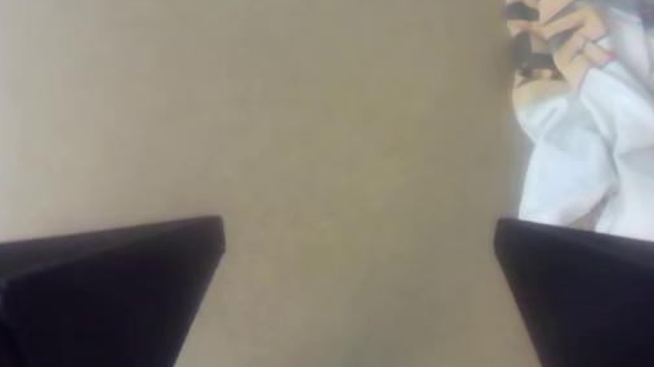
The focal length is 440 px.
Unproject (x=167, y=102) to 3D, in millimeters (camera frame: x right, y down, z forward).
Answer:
(-94, -45, 244)

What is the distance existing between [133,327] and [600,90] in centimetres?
27.4

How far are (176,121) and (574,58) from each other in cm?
25.4

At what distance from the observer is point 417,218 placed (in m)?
0.268

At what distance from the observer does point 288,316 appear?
9.83 inches

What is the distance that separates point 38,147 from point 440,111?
0.835 feet

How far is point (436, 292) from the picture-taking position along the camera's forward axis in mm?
267

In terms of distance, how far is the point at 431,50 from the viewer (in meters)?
0.278

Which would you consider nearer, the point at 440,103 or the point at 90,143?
the point at 90,143

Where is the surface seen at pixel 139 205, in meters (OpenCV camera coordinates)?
(-0.106, 0.015, 0.238)

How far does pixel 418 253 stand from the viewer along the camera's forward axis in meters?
0.267

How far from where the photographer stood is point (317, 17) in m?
0.265

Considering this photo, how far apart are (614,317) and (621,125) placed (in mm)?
219

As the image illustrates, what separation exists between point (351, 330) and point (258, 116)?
0.452 feet

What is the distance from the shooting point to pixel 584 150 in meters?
0.236

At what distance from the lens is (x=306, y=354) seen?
250 millimetres

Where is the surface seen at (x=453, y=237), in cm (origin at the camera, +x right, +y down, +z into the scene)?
(7.9, 3.6, 27.2)

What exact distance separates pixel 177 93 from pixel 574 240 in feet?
0.743

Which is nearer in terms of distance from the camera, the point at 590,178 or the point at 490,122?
the point at 590,178

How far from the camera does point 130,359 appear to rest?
0.069 m
